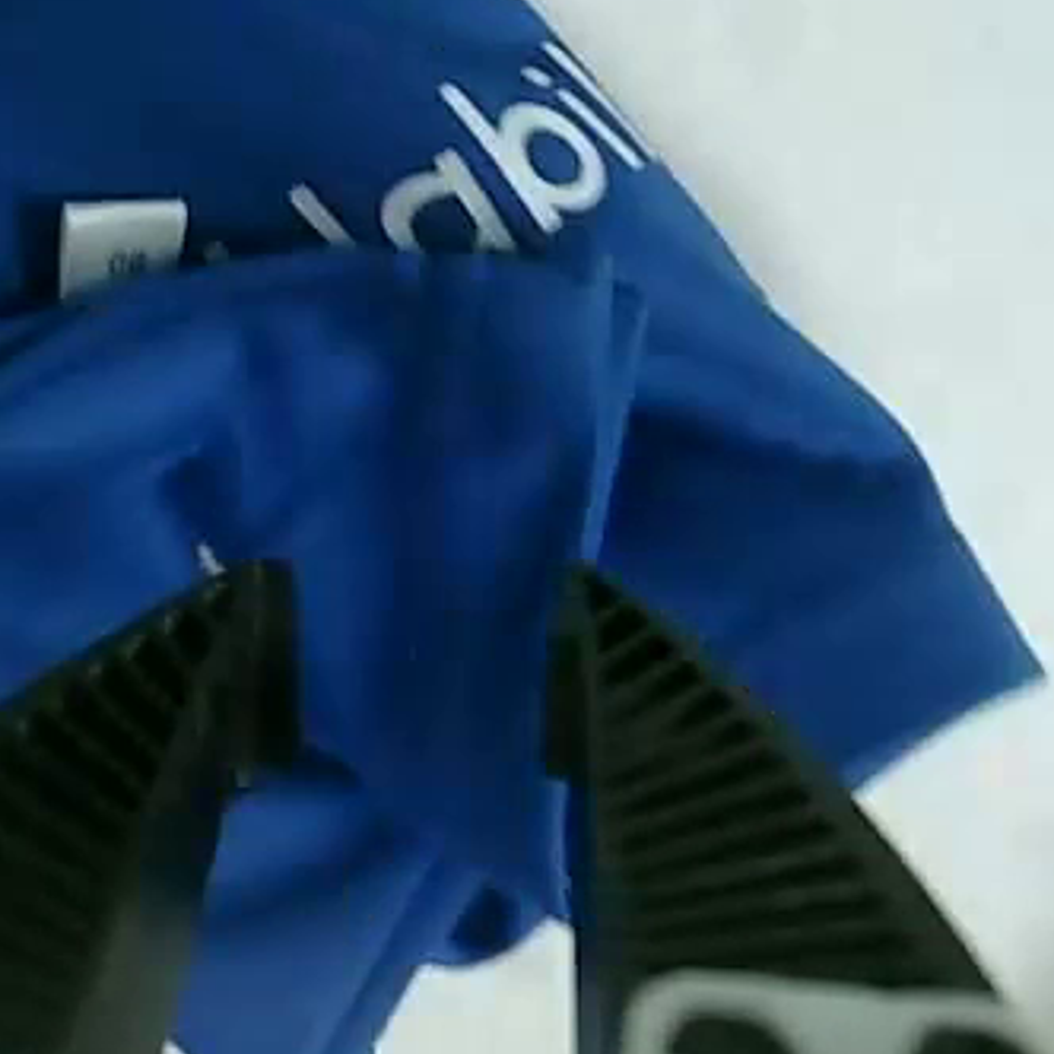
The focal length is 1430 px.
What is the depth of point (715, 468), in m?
0.170
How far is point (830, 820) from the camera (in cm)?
9.4
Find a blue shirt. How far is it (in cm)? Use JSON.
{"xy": [125, 26], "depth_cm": 16.3}
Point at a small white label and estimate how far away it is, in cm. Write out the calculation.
Pixel: (106, 252)
Edge pixels: (58, 249), (182, 249)
Span in pixels = 182 - 58 = 124 px
Real span ~ 1.4 cm
Depth = focal length * real span / span in pixels = 1430 * 1.4 / 124 = 16.1 cm
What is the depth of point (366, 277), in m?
0.156
